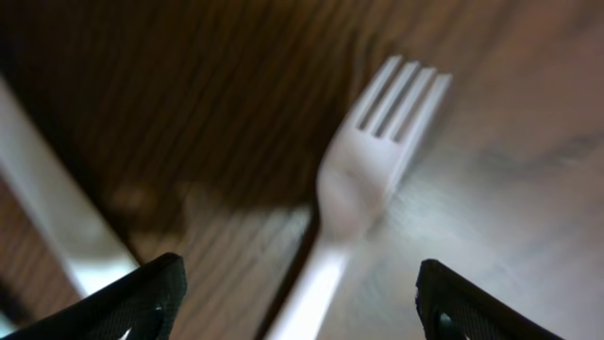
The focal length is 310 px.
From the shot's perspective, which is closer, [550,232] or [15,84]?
[15,84]

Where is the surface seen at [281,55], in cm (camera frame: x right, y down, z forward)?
(-0.6, -3.6, 9.7)

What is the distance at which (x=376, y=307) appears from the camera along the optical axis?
5.20 inches

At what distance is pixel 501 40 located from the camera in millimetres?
100

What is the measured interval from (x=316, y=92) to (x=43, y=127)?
0.090m

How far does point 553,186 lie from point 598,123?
1.06 inches

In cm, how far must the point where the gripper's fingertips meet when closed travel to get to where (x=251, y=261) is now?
3.2

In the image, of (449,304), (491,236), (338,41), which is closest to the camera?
(449,304)

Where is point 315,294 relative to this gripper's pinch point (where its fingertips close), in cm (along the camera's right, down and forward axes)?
(0.7, 1.6, 3.0)

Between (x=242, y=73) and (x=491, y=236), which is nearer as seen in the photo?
(x=242, y=73)

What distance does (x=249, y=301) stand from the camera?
127 millimetres

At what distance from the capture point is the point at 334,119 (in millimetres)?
105

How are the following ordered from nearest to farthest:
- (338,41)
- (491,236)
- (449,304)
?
(449,304), (338,41), (491,236)

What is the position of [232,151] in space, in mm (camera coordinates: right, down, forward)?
(-23, -6, 106)

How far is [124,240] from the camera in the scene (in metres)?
0.114

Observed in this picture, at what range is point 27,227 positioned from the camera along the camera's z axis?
109 millimetres

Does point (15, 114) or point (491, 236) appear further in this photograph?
point (491, 236)

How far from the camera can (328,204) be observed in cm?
11.3

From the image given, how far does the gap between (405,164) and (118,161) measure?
0.330 ft

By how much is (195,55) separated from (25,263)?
0.102m

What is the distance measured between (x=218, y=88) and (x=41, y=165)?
2.61 inches

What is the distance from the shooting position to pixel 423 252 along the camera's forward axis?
12.5 centimetres

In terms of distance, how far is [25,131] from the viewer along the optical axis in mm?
99

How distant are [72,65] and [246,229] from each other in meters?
0.077

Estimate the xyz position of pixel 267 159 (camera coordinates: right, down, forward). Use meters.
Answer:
(-0.011, -0.003, 0.107)

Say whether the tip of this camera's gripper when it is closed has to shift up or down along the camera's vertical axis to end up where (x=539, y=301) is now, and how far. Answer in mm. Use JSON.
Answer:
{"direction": "down", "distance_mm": 25}

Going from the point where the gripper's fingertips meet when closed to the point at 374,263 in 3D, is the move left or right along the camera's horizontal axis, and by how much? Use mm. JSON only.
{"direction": "right", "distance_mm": 31}
